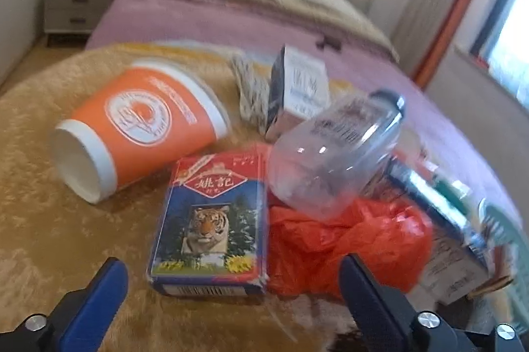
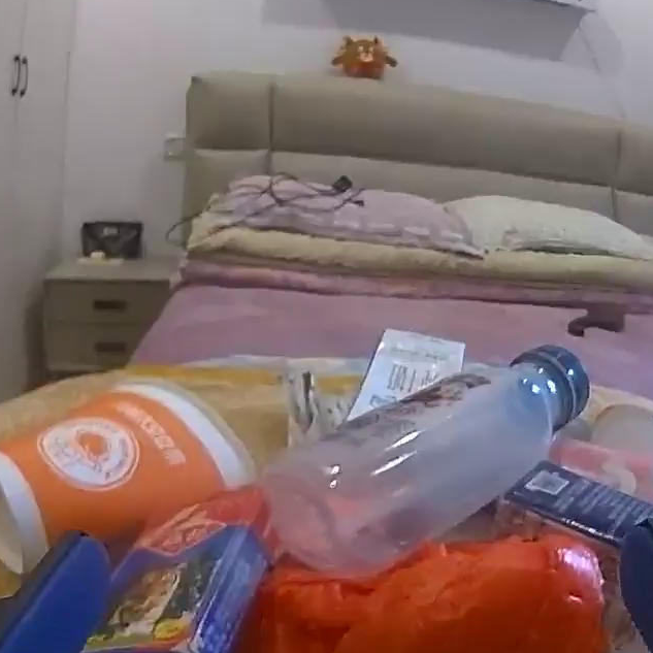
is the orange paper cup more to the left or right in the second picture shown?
Left.

